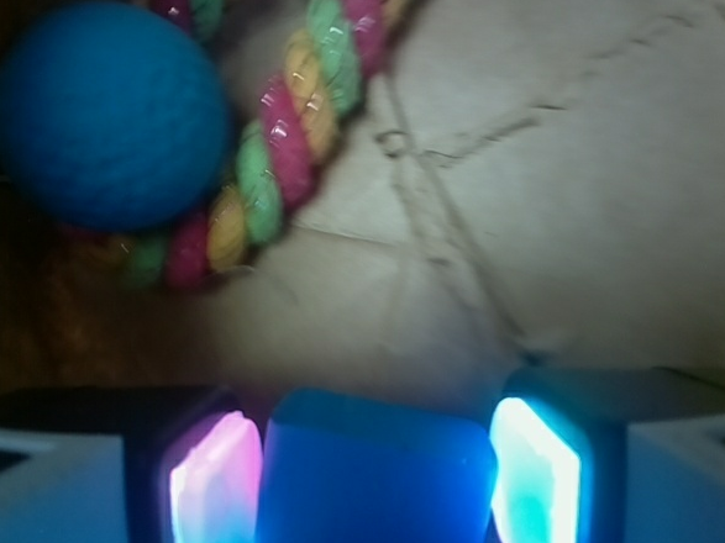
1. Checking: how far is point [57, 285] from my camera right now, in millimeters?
~109 mm
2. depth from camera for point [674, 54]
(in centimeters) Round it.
~9 cm
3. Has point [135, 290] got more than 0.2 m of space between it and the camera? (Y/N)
N
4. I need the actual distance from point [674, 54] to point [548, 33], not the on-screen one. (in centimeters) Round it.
~3 cm
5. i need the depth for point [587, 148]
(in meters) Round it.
~0.09 m
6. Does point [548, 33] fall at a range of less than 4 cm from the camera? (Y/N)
N
